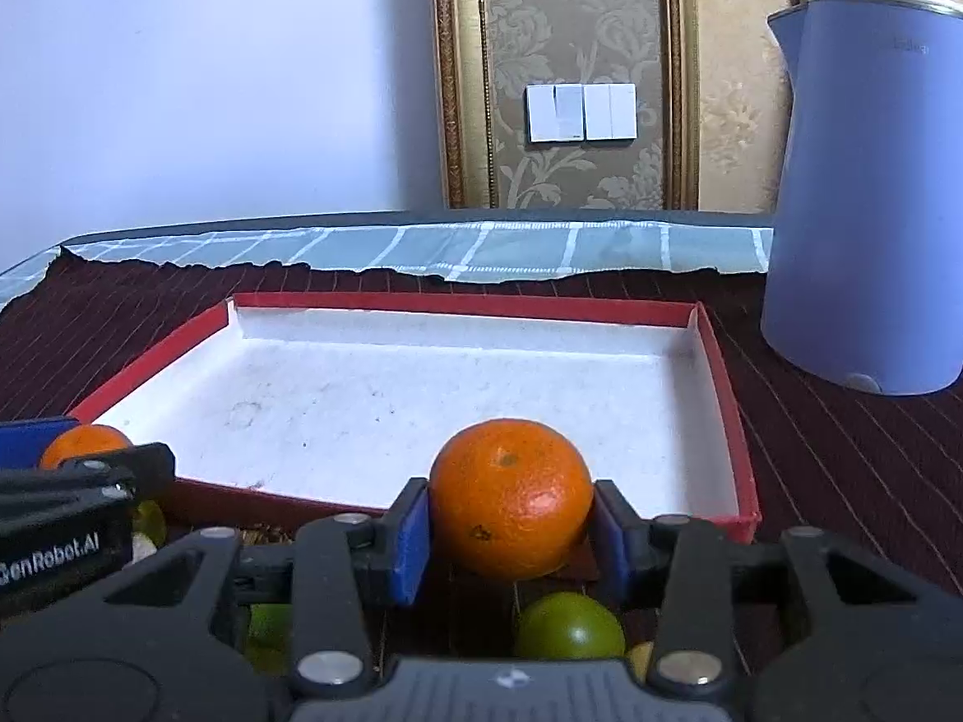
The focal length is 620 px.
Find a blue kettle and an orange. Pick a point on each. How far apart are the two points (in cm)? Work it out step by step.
Blue kettle: pixel (883, 267), depth ~ 29.5 cm
Orange: pixel (509, 483), depth ~ 12.7 cm
Gap in the image plane ~ 22.0 cm
Depth gap = 29.5 - 12.7 = 16.8 cm
Distance = sqrt(gap in the image plane**2 + depth gap**2) = sqrt(22.0**2 + 16.8**2) = 27.7 cm
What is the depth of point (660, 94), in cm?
91.5
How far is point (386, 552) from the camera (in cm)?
9.9
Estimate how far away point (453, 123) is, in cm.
88.3
